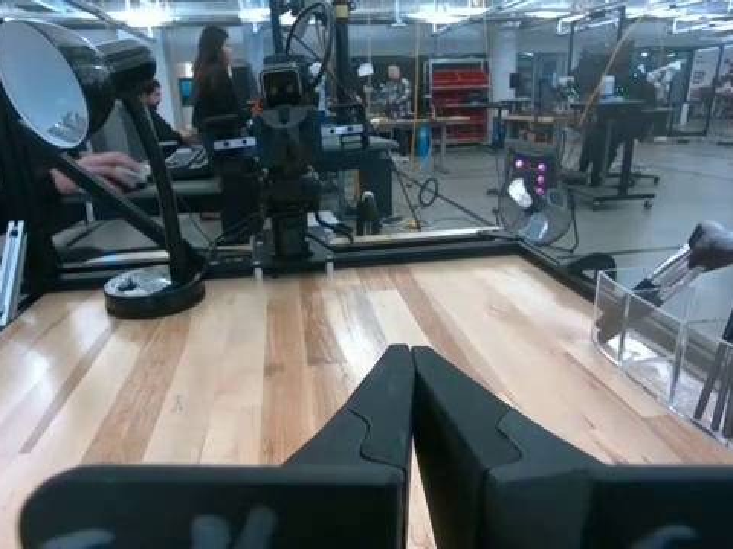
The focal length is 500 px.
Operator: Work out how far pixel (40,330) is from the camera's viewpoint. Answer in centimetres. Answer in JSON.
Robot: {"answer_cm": 58.5}
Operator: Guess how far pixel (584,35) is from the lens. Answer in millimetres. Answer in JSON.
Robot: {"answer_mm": 4241}
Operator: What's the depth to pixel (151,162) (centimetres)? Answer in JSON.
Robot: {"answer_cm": 62.1}
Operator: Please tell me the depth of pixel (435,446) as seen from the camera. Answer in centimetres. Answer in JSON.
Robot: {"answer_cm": 8.2}
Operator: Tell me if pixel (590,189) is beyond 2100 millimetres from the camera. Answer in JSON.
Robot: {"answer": true}
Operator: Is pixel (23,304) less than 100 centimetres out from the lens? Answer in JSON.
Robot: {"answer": true}
